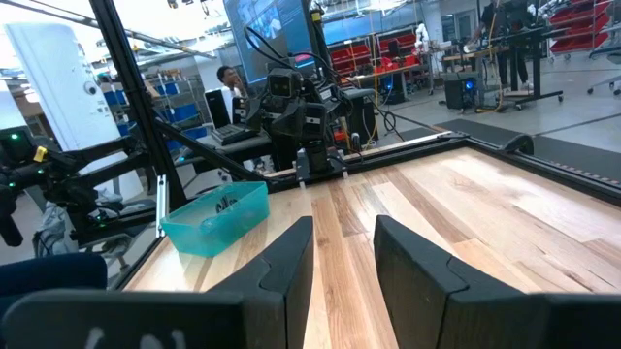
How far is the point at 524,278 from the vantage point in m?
0.33

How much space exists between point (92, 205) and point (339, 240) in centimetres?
66.0

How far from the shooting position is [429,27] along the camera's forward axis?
437.1 cm

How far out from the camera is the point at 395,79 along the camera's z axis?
450.1 cm

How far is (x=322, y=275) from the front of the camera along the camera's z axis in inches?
16.19

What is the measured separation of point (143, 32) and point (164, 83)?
2.224 feet

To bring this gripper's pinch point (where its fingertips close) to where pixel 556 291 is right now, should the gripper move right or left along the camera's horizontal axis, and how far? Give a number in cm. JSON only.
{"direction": "right", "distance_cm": 22.6}

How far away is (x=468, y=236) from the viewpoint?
42.0 cm

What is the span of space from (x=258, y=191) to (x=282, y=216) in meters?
0.07

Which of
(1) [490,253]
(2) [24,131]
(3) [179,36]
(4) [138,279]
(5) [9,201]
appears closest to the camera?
(1) [490,253]

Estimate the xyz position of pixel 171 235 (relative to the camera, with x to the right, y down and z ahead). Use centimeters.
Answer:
(-26.2, 10.9, 57.4)

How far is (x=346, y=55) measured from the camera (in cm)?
425.2

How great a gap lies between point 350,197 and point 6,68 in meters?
4.18

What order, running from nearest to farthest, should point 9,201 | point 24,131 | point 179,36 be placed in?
point 9,201
point 24,131
point 179,36

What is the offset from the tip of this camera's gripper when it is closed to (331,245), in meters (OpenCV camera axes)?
(0.018, 0.088, 0.368)

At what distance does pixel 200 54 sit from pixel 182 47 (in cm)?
23.5

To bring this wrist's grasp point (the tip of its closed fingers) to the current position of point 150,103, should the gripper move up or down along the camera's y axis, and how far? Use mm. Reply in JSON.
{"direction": "up", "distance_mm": 185}

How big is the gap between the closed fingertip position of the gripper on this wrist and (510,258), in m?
0.34

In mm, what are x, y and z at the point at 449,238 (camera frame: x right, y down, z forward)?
(187, 86, 425)

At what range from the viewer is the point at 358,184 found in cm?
69.1

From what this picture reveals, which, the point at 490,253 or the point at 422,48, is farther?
the point at 422,48

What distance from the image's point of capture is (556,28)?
3572 mm

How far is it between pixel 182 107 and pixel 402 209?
423.9cm

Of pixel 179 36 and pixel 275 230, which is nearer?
pixel 275 230

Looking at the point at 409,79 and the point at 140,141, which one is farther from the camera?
the point at 409,79

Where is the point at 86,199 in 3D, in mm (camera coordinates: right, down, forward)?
(-553, 56, 754)

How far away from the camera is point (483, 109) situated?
13.079 ft
